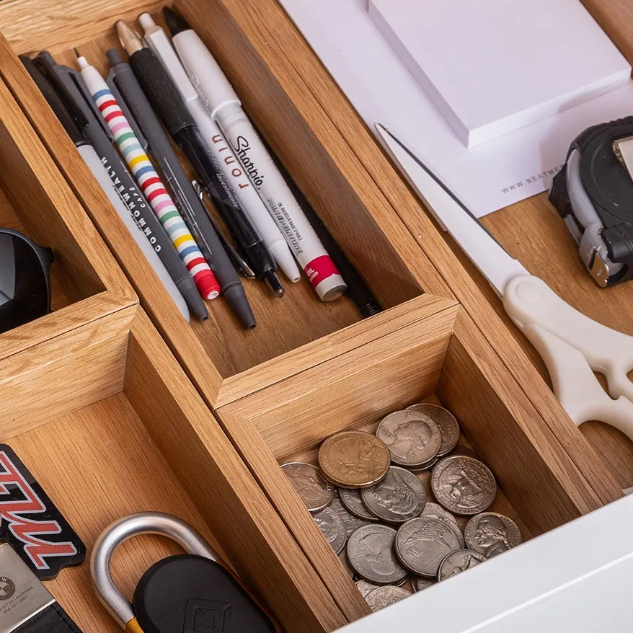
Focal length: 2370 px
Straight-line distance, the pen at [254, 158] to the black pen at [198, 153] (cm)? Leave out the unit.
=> 2.2
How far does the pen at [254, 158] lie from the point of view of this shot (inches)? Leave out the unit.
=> 36.3
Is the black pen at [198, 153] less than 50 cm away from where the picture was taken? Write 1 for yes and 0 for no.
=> 0
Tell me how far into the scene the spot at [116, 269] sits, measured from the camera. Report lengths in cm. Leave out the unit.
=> 86.2
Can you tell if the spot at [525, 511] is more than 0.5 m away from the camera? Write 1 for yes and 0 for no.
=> 1
